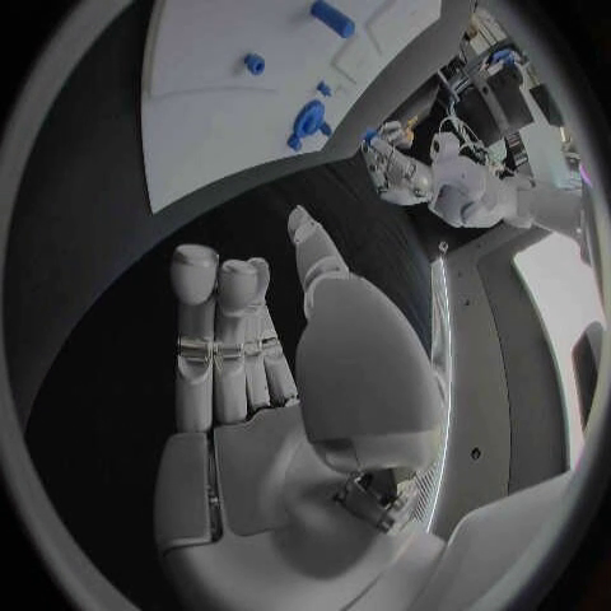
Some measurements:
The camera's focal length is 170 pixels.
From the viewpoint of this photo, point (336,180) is 126.9 centimeters away.
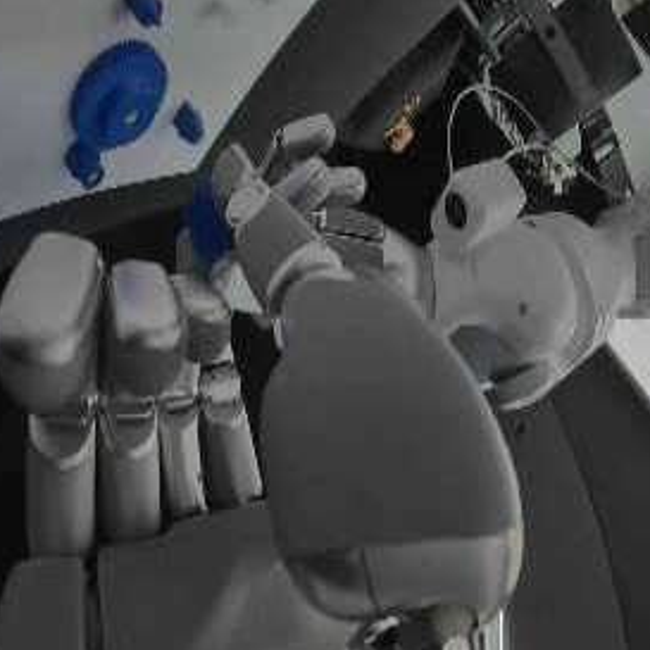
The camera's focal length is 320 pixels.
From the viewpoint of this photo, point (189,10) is 13.6 centimeters away.
